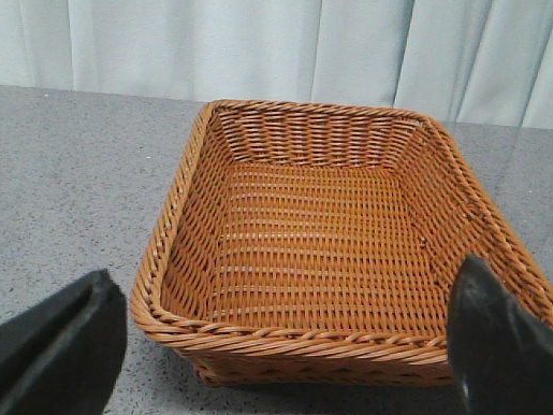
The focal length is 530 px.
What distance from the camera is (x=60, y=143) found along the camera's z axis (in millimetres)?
577

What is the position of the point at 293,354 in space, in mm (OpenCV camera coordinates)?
(8, 70, 255)

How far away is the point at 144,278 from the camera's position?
29.1 cm

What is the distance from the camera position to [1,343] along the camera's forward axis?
2.93 inches

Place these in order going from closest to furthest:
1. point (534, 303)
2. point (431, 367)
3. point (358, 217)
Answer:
point (431, 367)
point (534, 303)
point (358, 217)

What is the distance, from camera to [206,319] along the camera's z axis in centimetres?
34.3

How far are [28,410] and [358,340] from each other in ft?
0.68

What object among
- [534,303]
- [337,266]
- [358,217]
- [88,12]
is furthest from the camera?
[88,12]

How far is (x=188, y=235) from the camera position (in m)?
0.36

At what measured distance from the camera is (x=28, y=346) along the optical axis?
7.5 cm

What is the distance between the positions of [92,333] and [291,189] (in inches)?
16.52

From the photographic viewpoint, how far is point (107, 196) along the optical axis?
0.49 meters

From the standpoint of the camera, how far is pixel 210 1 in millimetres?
649

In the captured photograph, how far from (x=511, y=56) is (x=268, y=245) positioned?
47.2cm

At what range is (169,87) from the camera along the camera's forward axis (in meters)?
0.70

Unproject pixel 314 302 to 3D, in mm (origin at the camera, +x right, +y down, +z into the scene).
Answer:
(26, 66, 368)

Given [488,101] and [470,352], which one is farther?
[488,101]

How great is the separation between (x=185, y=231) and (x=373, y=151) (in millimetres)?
262

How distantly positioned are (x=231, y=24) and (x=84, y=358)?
24.84 inches

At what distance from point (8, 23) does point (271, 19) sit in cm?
32.2

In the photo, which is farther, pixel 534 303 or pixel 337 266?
pixel 337 266

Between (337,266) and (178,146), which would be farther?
(178,146)

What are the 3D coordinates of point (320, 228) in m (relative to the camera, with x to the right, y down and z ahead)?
(0.038, 0.018, 0.449)
